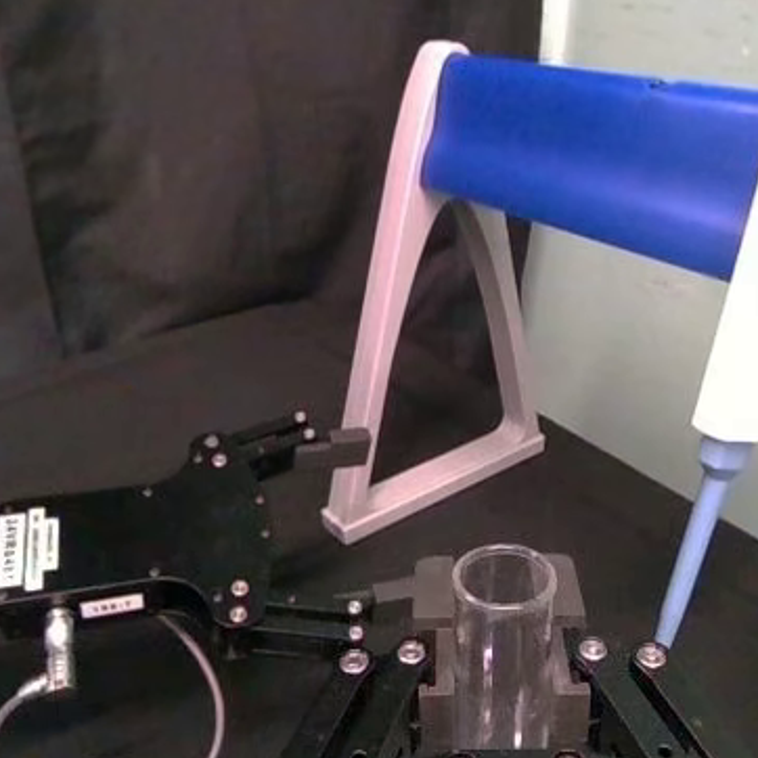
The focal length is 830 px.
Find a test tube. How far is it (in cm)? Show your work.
Pixel: (501, 581)
Opposite edges: (457, 647), (549, 647)
Size in the image = 549 - 457 = 92 px
Actual size ≈ 1.5 cm
Depth = focal length * actual size / size in the image = 830 * 1.5 / 92 = 13.5 cm
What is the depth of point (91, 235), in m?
0.698
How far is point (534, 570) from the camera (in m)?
0.141
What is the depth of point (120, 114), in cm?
66.9
